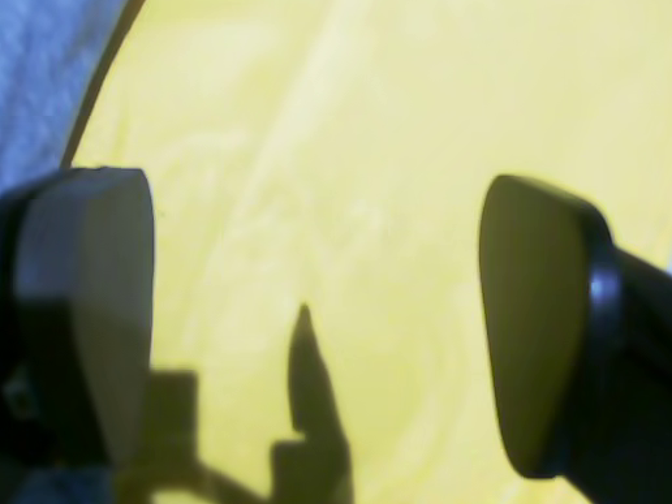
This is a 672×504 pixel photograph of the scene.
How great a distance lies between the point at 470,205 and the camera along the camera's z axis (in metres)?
0.311

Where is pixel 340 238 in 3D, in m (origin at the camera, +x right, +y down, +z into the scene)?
(0.002, -0.005, 0.289)

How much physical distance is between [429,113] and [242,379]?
13.3cm

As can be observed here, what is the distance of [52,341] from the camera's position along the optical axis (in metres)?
0.081

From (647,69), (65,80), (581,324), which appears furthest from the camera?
(647,69)

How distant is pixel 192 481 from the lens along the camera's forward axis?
0.270 metres

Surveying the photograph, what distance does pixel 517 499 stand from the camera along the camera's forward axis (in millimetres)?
325

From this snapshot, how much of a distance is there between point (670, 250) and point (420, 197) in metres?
0.142

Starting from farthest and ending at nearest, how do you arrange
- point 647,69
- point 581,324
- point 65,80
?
point 647,69 → point 65,80 → point 581,324

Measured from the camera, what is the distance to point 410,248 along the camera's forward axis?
301mm

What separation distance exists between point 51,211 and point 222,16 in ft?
0.646

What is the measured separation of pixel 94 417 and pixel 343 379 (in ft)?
0.691

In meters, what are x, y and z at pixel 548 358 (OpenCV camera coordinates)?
(0.027, 0.013, 0.091)

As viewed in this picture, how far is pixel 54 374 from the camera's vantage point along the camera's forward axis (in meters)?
0.084

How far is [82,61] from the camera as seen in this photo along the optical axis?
0.240m

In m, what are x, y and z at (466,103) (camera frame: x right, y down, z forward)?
(0.055, -0.063, 0.307)

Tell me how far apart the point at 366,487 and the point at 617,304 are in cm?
23.6

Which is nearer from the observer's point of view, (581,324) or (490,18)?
(581,324)

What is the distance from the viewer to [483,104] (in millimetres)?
310

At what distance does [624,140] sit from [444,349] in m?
0.133

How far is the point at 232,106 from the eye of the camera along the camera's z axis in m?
0.267

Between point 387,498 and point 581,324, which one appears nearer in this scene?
point 581,324

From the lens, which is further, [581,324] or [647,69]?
[647,69]
